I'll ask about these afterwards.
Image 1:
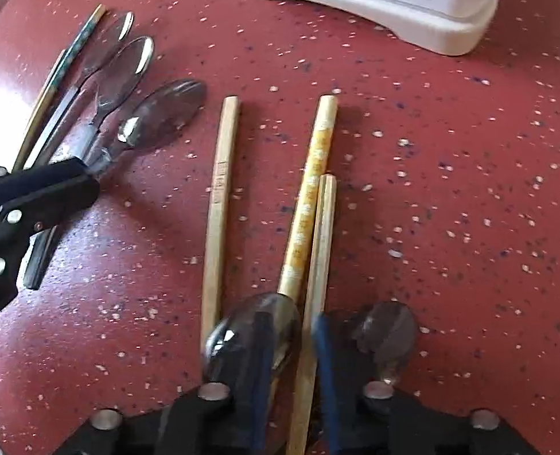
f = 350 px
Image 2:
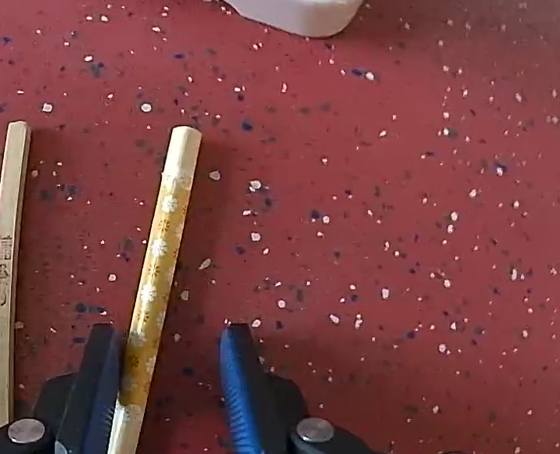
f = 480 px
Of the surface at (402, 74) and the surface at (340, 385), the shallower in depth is the surface at (340, 385).
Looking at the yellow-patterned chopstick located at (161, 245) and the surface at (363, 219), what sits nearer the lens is the yellow-patterned chopstick located at (161, 245).
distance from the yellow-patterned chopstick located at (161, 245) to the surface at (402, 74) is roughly 10 centimeters
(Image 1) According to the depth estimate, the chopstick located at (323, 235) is 14 centimeters from the camera.
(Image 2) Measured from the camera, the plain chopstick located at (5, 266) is 12 centimeters away.
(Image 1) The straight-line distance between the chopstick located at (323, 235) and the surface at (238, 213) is 4 centimeters.
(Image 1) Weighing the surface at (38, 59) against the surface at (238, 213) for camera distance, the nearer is the surface at (238, 213).
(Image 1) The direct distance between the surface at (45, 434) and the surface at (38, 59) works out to 30 centimeters.
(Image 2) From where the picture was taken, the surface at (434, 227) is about 15 centimeters away.
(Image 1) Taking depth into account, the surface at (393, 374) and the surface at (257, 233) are 8 centimeters apart.
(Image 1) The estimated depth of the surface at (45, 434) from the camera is 16 centimeters.
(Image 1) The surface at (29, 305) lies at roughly 18 centimeters from the camera.
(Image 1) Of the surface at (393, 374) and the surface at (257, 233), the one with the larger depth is the surface at (257, 233).
